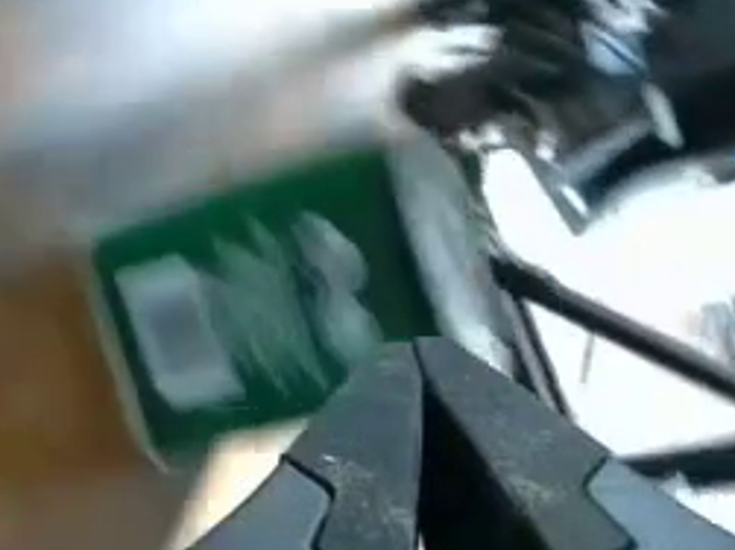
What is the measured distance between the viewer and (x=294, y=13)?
0.352 metres

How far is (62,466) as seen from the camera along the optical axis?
7.62 inches

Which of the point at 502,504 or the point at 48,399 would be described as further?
the point at 48,399

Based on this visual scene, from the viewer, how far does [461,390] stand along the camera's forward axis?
0.293 ft

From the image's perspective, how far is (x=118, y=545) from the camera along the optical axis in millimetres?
200

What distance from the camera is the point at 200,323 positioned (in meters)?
0.205

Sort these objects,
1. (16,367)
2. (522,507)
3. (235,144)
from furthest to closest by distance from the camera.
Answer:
1. (235,144)
2. (16,367)
3. (522,507)

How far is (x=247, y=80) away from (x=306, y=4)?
73 mm

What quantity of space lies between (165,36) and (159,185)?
5.0 centimetres

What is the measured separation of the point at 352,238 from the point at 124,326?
5.7 centimetres

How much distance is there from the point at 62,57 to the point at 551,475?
19.1 cm

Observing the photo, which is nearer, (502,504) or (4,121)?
(502,504)

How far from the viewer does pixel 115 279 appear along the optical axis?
0.691 feet

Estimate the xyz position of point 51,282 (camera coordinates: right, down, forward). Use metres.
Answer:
(-0.068, 0.001, 0.203)

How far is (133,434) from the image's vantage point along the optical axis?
0.212 metres

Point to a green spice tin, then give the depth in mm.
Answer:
[262,302], 201 mm

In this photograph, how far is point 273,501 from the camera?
0.223 feet

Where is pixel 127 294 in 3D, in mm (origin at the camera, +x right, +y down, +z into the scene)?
(-53, 4, 210)
